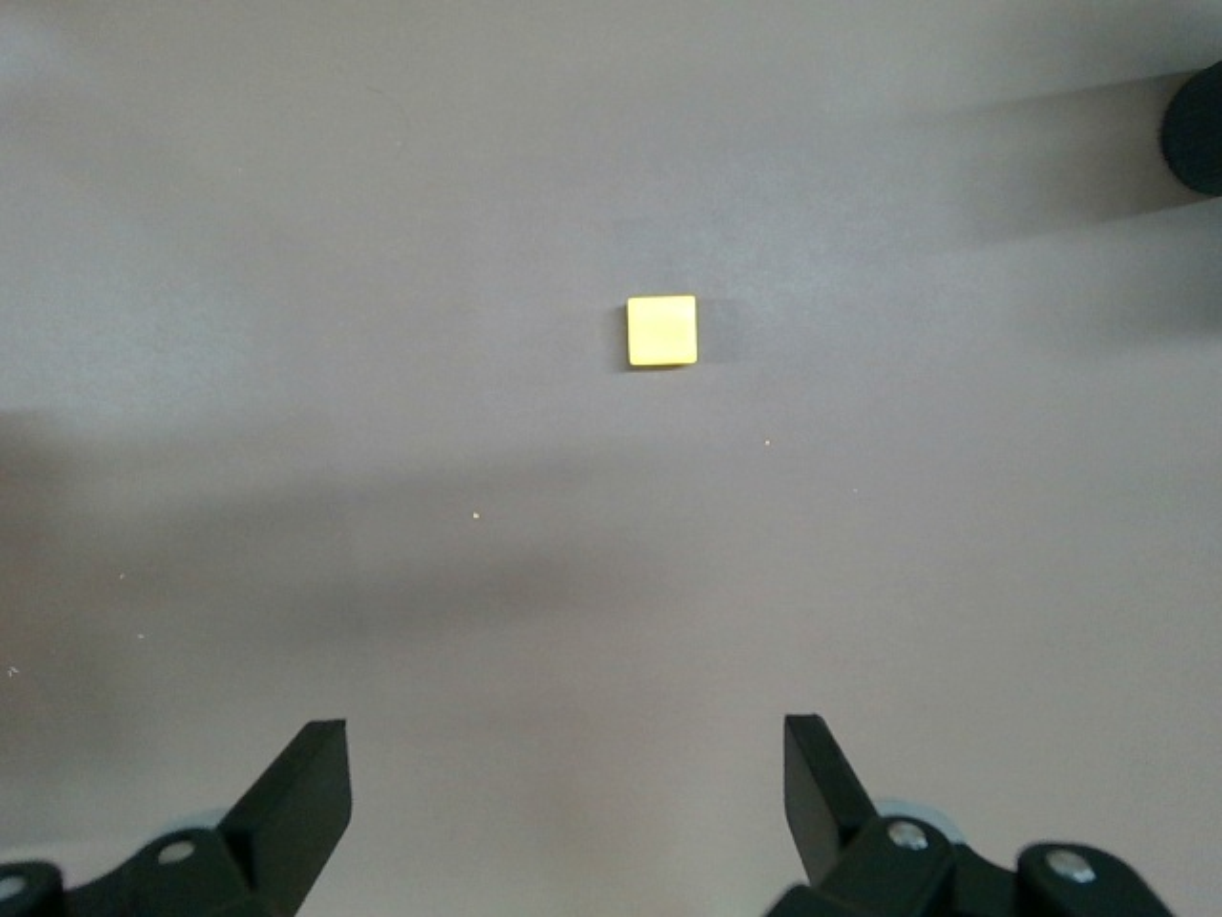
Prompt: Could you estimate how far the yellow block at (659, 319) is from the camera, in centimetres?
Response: 54.5 cm.

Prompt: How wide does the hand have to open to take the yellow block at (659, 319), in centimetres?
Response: 4.9 cm or so.

